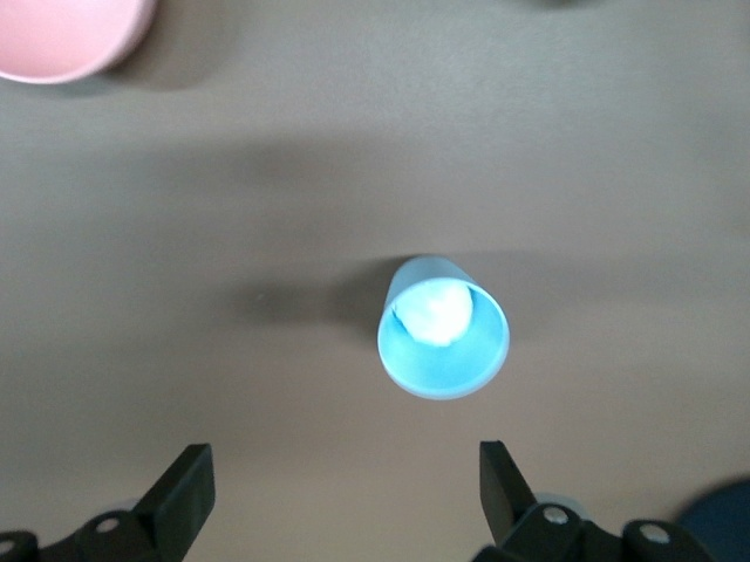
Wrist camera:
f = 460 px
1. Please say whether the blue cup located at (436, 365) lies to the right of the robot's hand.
Yes
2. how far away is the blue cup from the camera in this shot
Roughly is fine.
Roughly 0.31 m.
